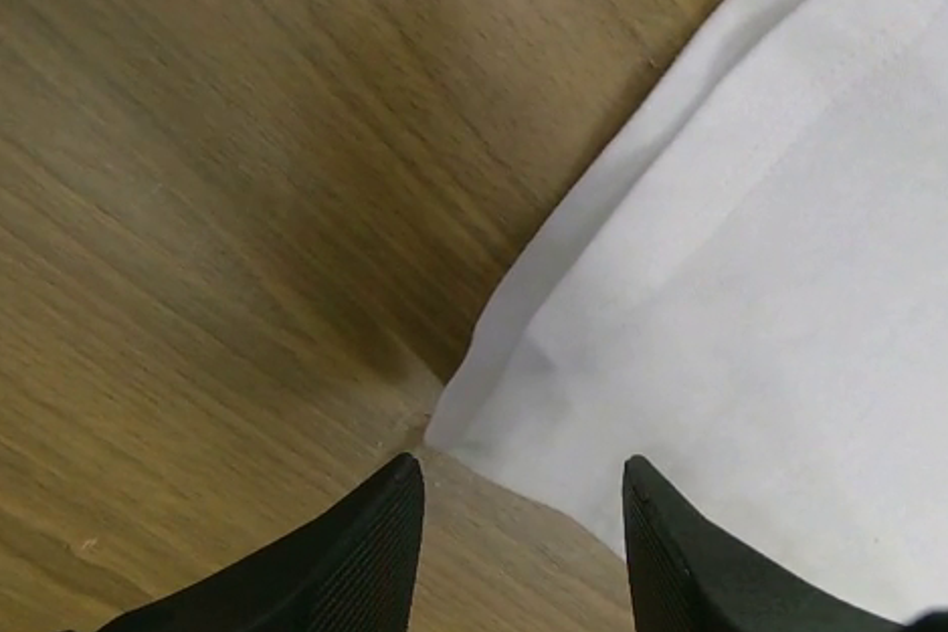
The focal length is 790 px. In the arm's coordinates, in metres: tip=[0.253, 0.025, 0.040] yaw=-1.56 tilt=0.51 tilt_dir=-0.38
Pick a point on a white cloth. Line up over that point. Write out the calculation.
White cloth: at (866, 281)
Going straight down, the gripper lands at: (496, 416)
Offset right in the picture ≈ 0.085 m
Offset up in the picture ≈ 0.025 m
Picture right, in the arm's axes = (cos(yaw), sin(yaw)) = (cos(-1.56), sin(-1.56)) = (0.011, -1.000)
Picture up, in the arm's axes = (-sin(yaw), cos(yaw)) = (1.000, 0.011)
Move = offset right × picture right + offset up × picture up = 0.085 × (0.011, -1.000) + 0.025 × (1.000, 0.011) = (0.026, -0.085) m
New position = tip + move = (0.253, 0.025) + (0.026, -0.085) = (0.279, -0.060) m
Length of the move = √(0.026² + (-0.085)²) = 0.089 m
Lined up before moving (within 0.02 m)? 0.089 ≥ 0.02, so no
